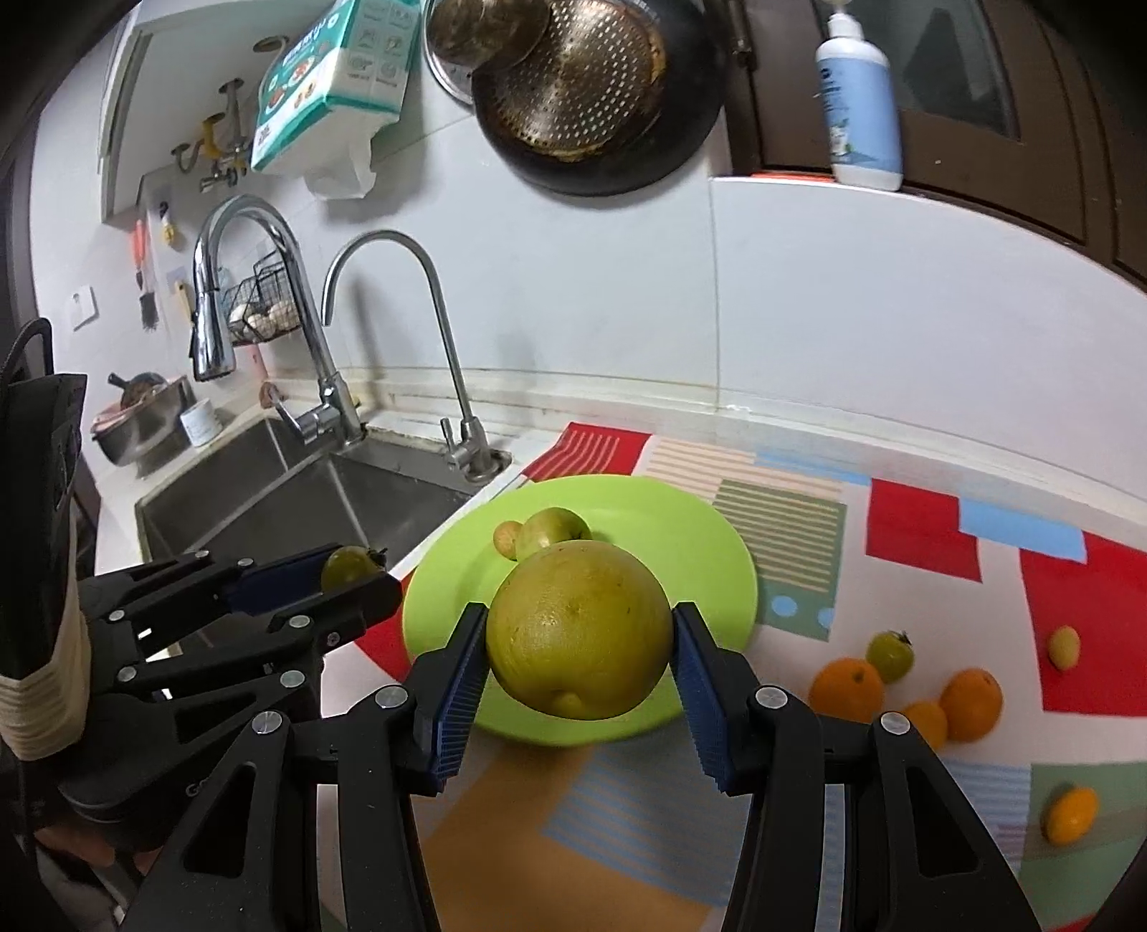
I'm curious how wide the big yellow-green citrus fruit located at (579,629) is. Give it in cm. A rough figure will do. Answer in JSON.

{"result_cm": 4}

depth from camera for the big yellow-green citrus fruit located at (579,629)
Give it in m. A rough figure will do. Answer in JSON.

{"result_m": 0.09}

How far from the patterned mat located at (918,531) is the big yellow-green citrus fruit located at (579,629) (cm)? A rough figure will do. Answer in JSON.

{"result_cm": 32}

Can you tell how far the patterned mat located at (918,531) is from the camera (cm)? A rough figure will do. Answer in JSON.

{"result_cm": 27}

